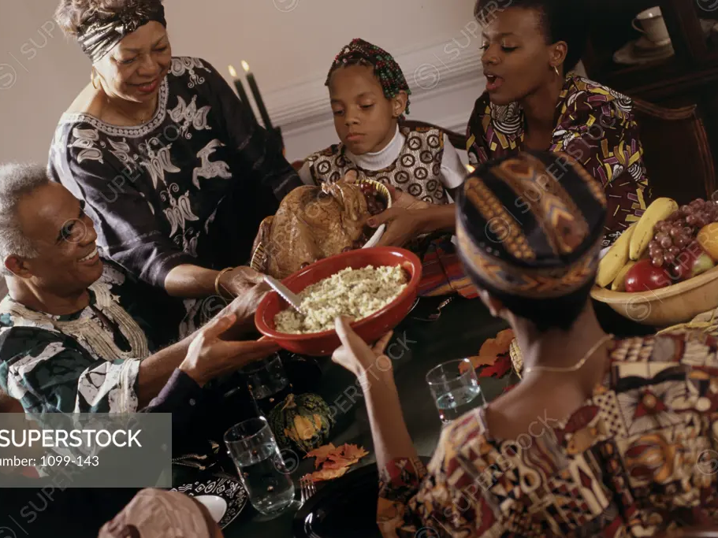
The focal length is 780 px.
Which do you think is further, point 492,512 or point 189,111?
point 189,111

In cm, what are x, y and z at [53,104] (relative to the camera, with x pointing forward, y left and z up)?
(301, 119, 64)

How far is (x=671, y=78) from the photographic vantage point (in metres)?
2.89

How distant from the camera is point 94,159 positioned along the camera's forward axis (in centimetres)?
243

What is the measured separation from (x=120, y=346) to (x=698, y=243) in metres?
1.63

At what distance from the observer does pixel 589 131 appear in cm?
224

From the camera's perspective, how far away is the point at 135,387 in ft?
6.88

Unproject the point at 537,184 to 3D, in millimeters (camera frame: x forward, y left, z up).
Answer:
(1065, -244, 115)

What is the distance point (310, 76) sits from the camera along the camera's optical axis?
9.66 ft

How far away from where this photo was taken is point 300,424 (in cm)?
177

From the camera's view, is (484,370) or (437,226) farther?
(437,226)

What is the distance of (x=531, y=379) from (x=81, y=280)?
1.49 m

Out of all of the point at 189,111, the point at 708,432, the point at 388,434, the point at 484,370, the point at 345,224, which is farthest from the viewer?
the point at 189,111

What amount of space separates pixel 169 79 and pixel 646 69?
1.76m

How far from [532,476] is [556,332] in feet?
0.68

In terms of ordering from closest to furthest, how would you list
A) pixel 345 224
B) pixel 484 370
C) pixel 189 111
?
pixel 484 370
pixel 345 224
pixel 189 111

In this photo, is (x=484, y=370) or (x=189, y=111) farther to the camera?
(x=189, y=111)

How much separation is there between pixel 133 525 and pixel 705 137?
2023 millimetres

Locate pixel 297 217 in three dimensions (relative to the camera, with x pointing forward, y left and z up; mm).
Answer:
(2222, 176, 149)

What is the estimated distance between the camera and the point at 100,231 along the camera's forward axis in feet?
8.26

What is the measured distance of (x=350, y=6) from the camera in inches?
112

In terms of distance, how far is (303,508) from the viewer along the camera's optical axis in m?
1.49

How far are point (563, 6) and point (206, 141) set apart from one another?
1.23 metres
